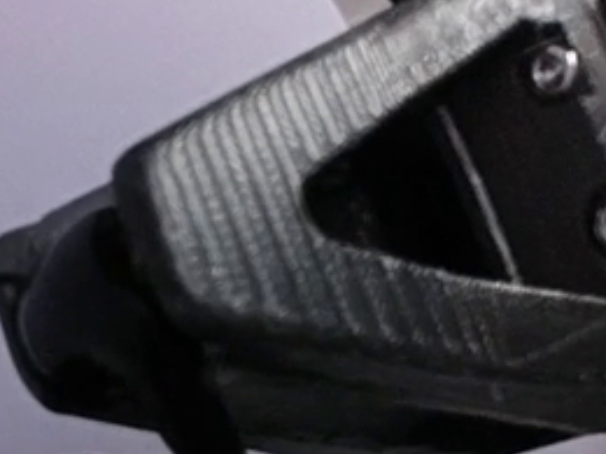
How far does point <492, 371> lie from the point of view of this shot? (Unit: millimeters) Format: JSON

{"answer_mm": 73}

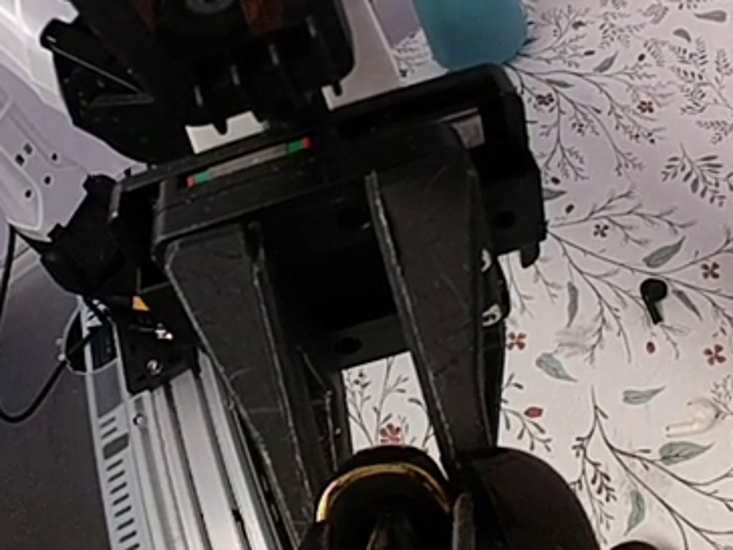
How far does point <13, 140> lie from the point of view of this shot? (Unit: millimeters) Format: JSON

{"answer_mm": 427}

